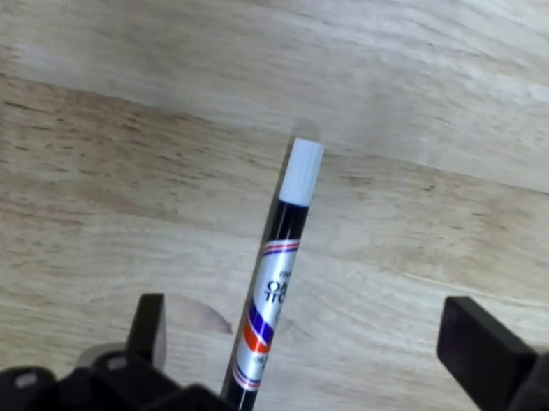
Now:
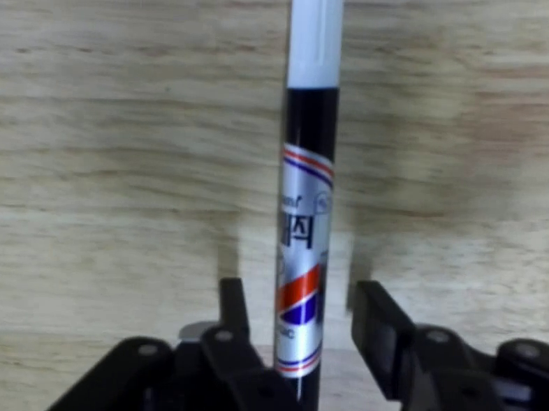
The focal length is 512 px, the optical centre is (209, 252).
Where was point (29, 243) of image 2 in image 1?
[304, 51]
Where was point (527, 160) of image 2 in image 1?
out of view
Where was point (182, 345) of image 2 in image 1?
on the gripper
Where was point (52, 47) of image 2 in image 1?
out of view
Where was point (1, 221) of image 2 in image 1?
[288, 27]
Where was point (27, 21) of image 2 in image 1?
out of view
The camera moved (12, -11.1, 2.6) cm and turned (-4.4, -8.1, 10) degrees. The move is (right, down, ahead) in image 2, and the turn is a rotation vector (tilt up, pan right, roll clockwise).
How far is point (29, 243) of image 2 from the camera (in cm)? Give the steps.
In image 1: (304, 51)
Lens distortion: small
Corrected for the turn = (304, 51) rotated by (4.4, 8.1, -10) degrees = (343, -25)
Shift in x = 343 − 29 = 314 px
Pixels from centre = 343 − 209 = 134 px
Depth = (focal length × move right − pixels from centre × move ahead) / shift = (512 × 12 − 134 × 2.6) / 314 = (6144 − 348.4) / 314 = 5795.6 / 314 = 18.5 cm
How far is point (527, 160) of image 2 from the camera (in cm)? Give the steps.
In image 1: out of view, so can't triangulate
Estimated depth ≈ 15.7 cm
